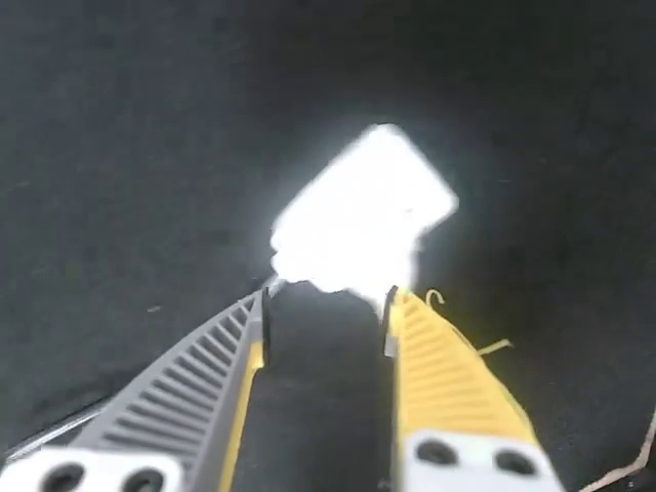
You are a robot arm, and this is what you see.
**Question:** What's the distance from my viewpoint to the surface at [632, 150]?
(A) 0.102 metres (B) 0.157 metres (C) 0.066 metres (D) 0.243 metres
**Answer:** (B)

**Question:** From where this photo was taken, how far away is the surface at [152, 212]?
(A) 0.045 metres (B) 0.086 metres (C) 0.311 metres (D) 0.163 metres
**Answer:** (D)

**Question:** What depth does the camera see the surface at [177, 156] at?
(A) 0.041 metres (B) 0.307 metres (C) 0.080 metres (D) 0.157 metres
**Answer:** (D)

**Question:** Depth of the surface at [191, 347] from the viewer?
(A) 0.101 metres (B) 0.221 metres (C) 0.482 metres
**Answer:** (A)

